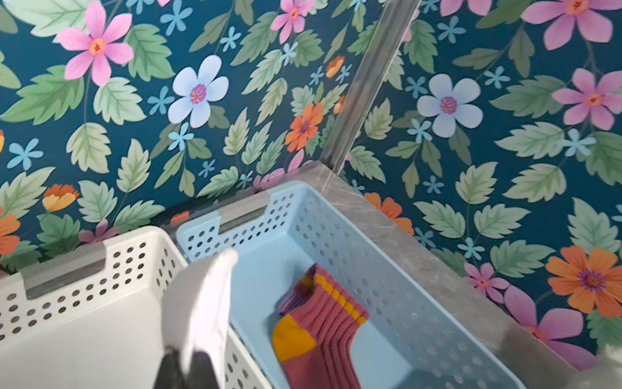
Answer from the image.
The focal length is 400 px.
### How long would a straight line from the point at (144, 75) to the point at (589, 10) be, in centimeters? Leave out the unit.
51.5

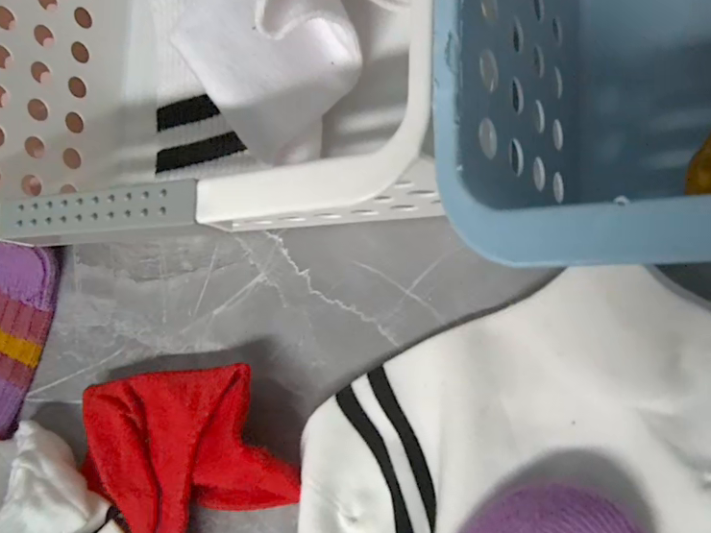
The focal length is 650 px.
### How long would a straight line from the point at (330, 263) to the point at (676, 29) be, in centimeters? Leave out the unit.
14.0

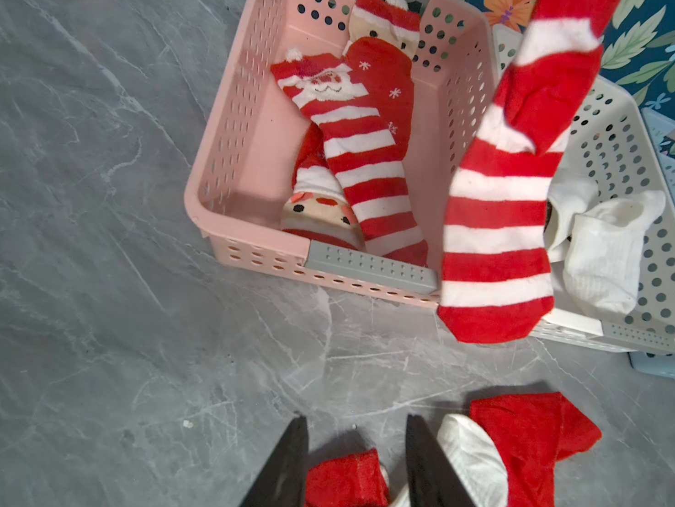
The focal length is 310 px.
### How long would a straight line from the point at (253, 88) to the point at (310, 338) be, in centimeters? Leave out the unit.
19.2

